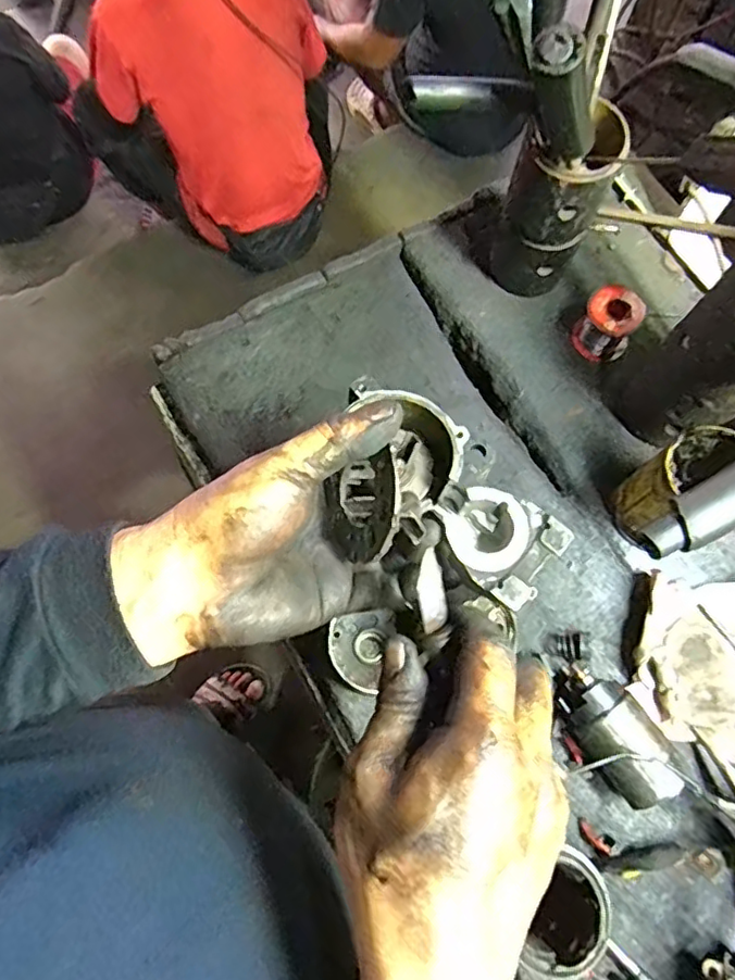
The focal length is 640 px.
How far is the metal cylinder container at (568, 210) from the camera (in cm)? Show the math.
Edges: (602, 98), (507, 293)
Actual size ≈ 19.0 cm
Size in the image = sqrt((602 - 507)^2 + (293 - 98)^2) = 217 px
Distance = focal length * actual size / size in the image = 640 * 19.0 / 217 = 56.0 cm
